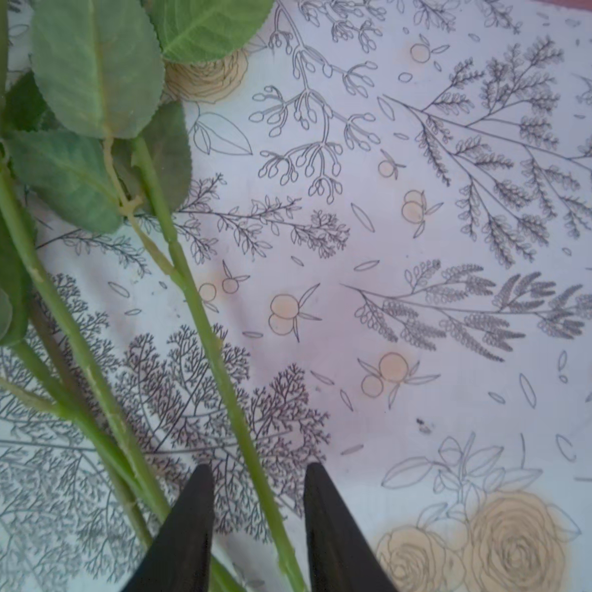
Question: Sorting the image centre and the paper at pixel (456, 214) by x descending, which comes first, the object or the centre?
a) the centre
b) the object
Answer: b

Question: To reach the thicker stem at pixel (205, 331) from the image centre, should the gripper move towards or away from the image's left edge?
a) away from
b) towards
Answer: b

